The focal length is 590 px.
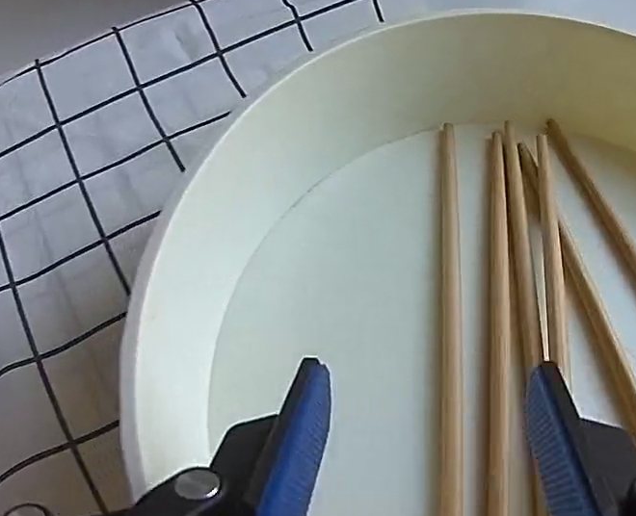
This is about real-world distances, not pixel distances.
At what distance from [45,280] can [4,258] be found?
0.027 metres

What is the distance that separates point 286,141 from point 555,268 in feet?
0.367

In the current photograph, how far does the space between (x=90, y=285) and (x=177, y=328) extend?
95mm

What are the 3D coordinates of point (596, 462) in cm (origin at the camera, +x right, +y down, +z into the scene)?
(4.2, 3.3, 8.1)

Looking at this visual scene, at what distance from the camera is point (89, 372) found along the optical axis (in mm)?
219

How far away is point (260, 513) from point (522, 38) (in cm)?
21.8

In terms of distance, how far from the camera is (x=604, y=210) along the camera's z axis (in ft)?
0.751

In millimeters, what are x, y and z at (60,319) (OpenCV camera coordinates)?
(-109, 26, 231)

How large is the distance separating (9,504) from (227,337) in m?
0.109

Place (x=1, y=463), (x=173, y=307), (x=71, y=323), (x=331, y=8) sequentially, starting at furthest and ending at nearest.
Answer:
(x=331, y=8), (x=71, y=323), (x=1, y=463), (x=173, y=307)

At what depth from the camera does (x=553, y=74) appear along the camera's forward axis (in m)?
0.239

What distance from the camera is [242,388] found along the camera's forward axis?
0.632ft

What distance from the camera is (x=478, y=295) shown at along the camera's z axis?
8.35 inches

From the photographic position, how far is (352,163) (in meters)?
0.244

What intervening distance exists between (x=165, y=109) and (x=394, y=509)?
22.1 centimetres

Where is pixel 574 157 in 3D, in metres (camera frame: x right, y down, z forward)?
(0.114, -0.045, 0.244)

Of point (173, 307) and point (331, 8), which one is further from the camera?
point (331, 8)

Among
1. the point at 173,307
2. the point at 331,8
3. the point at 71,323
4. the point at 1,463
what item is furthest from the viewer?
the point at 331,8

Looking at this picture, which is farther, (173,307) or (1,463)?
(1,463)

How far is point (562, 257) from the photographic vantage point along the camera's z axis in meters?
0.222

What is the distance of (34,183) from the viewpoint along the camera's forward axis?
267 mm

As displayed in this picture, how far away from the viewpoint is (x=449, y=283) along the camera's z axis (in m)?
0.211

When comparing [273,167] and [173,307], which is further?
[273,167]
